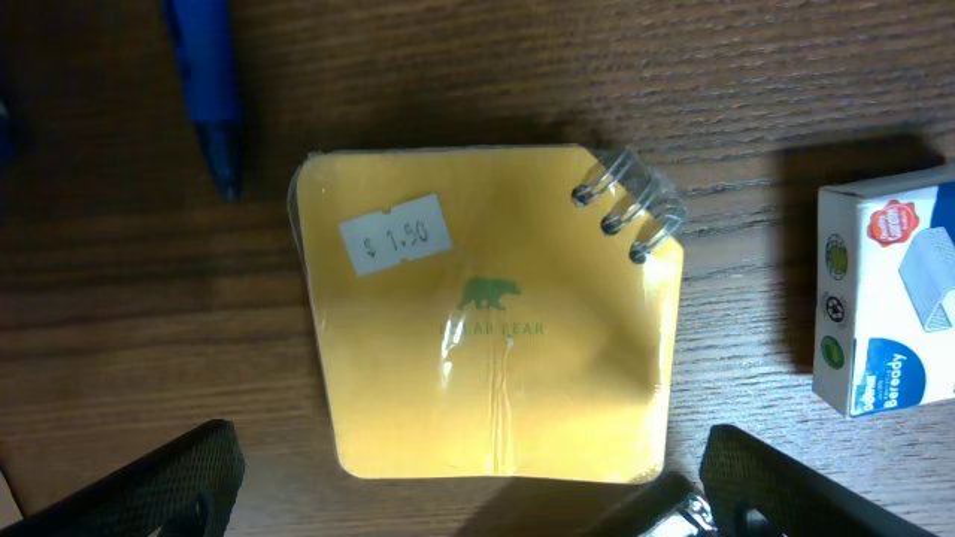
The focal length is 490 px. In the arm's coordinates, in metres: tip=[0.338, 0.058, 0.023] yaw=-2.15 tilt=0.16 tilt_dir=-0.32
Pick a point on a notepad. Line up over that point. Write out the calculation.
Notepad: at (496, 318)
Where the gripper would land: (476, 395)
Gap right in the picture ~ 0.004 m
Gap up in the picture ~ 0.019 m
Picture right, in the arm's axes = (cos(yaw), sin(yaw)) = (cos(-2.15), sin(-2.15)) = (-0.547, -0.837)
Picture up, in the arm's axes = (-sin(yaw), cos(yaw)) = (0.837, -0.547)
Move = gap right * picture right + gap up * picture up = 0.004 * (-0.547, -0.837) + 0.019 * (0.837, -0.547) = (0.014, -0.014) m
Goal = tip + move = (0.338, 0.058) + (0.014, -0.014) = (0.352, 0.044) m
Distance to move = sqrt(0.014**2 + (-0.014)**2) = 0.01980 m
Lined up already (within 0.02 m)? 0.01980 < 0.02, so yes
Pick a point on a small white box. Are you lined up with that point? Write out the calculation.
Small white box: at (884, 364)
Where the gripper would land: (476, 395)
Gap right in the picture ~ 0.086 m
Gap up in the picture ~ 0.012 m
Picture right, in the arm's axes = (cos(yaw), sin(yaw)) = (cos(-2.15), sin(-2.15)) = (-0.547, -0.837)
Picture up, in the arm's axes = (-sin(yaw), cos(yaw)) = (0.837, -0.547)
Move = gap right * picture right + gap up * picture up = 0.086 * (-0.547, -0.837) + 0.012 * (0.837, -0.547) = (-0.037, -0.079) m
Goal = tip + move = (0.338, 0.058) + (-0.037, -0.079) = (0.301, -0.021) m
Distance to move = sqrt((-0.037)**2 + (-0.079)**2) = 0.087 m
Lined up (within 0.02 m)? 0.087 >= 0.02, so no
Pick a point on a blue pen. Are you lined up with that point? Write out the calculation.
Blue pen: at (206, 54)
Where the gripper would land: (476, 395)
Gap right in the picture ~ -0.057 m
Gap up in the picture ~ 0.074 m
Picture right, in the arm's axes = (cos(yaw), sin(yaw)) = (cos(-2.15), sin(-2.15)) = (-0.547, -0.837)
Picture up, in the arm's axes = (-sin(yaw), cos(yaw)) = (0.837, -0.547)
Move = gap right * picture right + gap up * picture up = -0.057 * (-0.547, -0.837) + 0.074 * (0.837, -0.547) = (0.093, 0.007) m
Goal = tip + move = (0.338, 0.058) + (0.093, 0.007) = (0.431, 0.065) m
Distance to move = sqrt(0.093**2 + 0.007**2) = 0.093 m
Lined up (within 0.02 m)? 0.093 >= 0.02, so no
